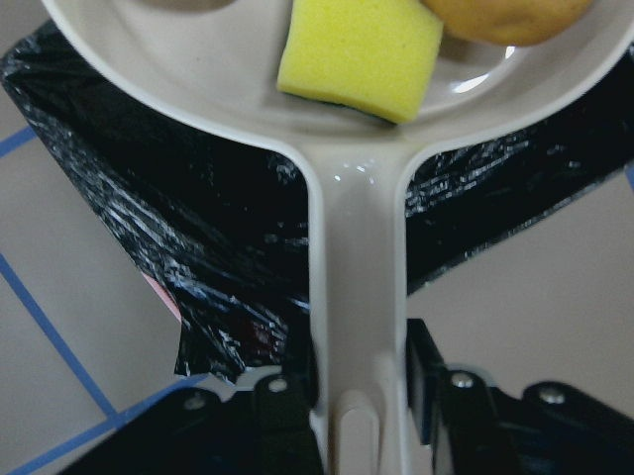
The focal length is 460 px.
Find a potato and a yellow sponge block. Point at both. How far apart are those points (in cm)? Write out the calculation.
Potato: pixel (498, 22), depth ≈ 17.7 cm
Yellow sponge block: pixel (362, 54), depth ≈ 17.3 cm
Difference across the image ≈ 5.5 cm
Depth difference = 17.7 − 17.3 = 0.4 cm
Total distance = √(difference across the image² + depth difference²) = √(5.5² + 0.4²) = 5.5 cm
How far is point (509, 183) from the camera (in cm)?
31.6
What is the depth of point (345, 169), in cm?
15.3
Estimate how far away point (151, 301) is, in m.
0.38
